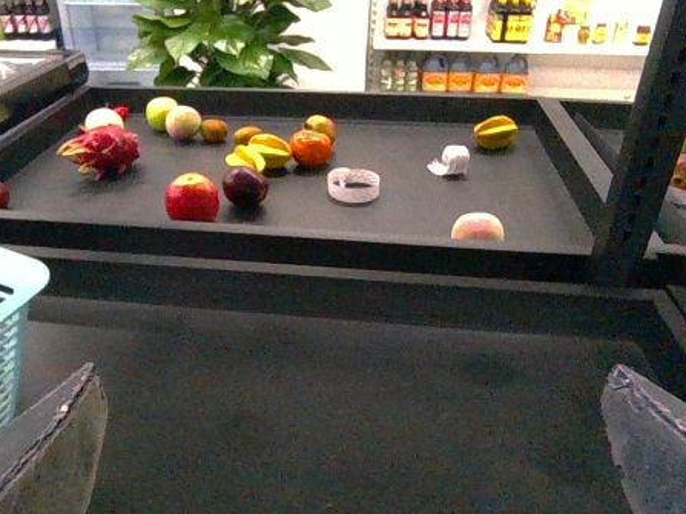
The distance of the surface at <370, 447> from the surface at <197, 207> is about 55.8 cm.
The z-distance from the camera to the surface at <89, 192> is 114.6 cm.
The surface at <470, 339> and the surface at <89, 192> are 77.4 cm apart.
Between the surface at <450, 227> and the surface at <470, 339>, the greater distance from the camera belongs to the surface at <450, 227>.
The depth gap between the surface at <197, 207> and the farther surface at <45, 66> is 47.2 cm.
Looking through the camera, the surface at <488, 445> is about 65.4 cm away.
